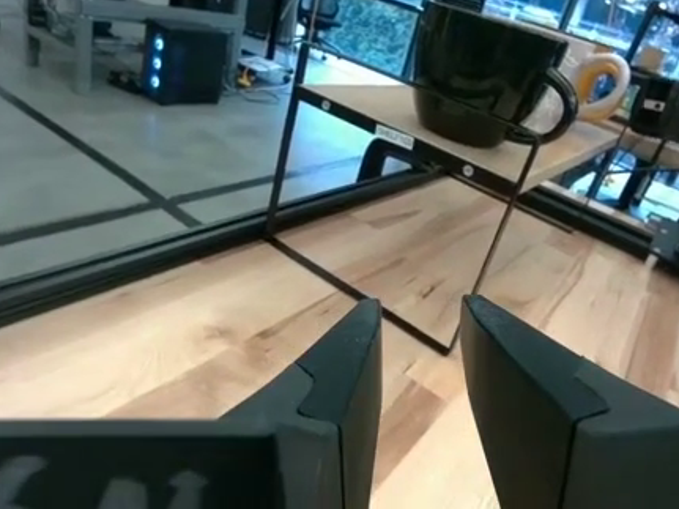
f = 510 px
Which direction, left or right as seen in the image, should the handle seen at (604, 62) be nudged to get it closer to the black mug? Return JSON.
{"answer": "left"}

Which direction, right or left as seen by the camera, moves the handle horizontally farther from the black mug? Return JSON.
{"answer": "right"}

